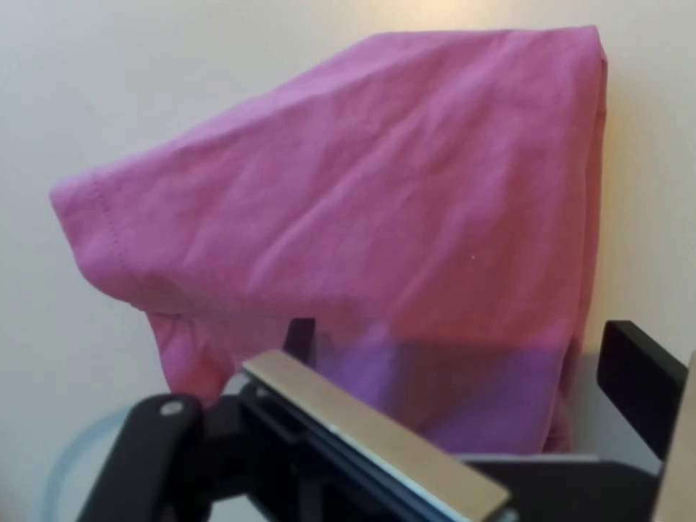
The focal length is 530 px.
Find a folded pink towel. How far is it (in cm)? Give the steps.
Location: (387, 195)
Endpoints: (63, 229), (597, 241)
Apparent size = sqrt((597 - 63)^2 + (241 - 229)^2) = 534 px
True size ≈ 18.9 cm
Distance = focal length * true size / apparent size = 530 * 18.9 / 534 = 18.8 cm
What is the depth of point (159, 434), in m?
0.094
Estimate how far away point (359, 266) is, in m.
0.174
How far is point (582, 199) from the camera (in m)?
0.180
